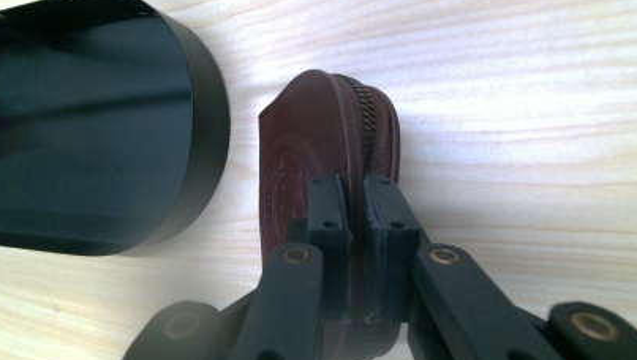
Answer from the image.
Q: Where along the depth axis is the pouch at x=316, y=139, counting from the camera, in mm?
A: Estimated at 130 millimeters.
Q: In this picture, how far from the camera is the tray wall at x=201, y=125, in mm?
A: Maybe 175 millimeters.
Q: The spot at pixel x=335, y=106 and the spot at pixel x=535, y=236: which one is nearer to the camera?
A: The spot at pixel x=335, y=106 is nearer.
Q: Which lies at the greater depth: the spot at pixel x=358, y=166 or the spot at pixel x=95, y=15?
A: The spot at pixel x=95, y=15, I'd say.
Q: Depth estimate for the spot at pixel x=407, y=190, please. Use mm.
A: 165 millimeters, roughly.
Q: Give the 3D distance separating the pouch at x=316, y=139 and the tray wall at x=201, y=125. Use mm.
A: Somewhere around 75 millimeters.
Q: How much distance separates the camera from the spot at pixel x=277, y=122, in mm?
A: Somewhere near 157 millimeters.
